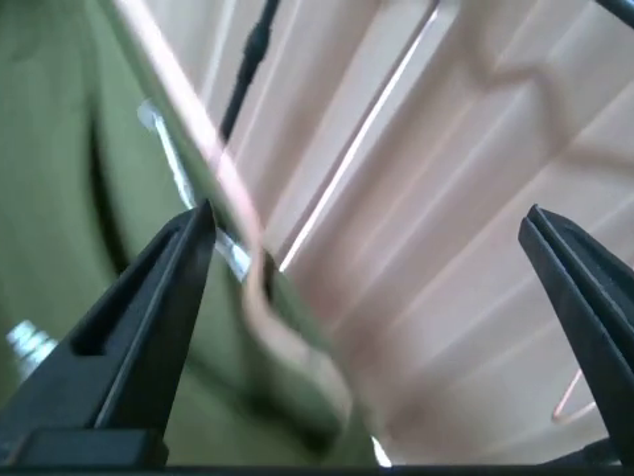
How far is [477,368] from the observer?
87.2cm

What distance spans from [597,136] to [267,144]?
0.62 meters

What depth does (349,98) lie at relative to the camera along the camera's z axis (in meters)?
0.75

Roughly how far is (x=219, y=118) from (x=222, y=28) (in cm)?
20.9

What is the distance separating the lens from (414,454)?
1124 millimetres

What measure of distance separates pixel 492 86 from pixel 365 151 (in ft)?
0.84

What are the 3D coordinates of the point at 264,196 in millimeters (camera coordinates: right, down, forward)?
(-119, -95, 1000)

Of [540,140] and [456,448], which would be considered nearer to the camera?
[540,140]

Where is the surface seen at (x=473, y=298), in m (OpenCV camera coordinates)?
(0.299, 0.115, 0.804)

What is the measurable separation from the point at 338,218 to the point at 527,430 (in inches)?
23.24

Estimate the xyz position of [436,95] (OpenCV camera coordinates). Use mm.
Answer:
(194, -229, 686)

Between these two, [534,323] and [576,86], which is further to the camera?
[534,323]

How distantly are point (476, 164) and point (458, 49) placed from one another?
181mm

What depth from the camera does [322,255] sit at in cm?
102.2

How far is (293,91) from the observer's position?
32.45 inches

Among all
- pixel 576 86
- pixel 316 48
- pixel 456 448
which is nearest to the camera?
pixel 576 86

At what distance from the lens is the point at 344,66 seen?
70.2 centimetres

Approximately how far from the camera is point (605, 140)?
22.08 inches

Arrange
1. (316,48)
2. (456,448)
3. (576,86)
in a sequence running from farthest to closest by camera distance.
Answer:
(456,448) → (316,48) → (576,86)

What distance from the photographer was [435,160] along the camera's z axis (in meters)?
0.74

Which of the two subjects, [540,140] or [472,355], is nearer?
[540,140]

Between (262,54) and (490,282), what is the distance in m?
0.62

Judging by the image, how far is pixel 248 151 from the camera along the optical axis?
1006mm
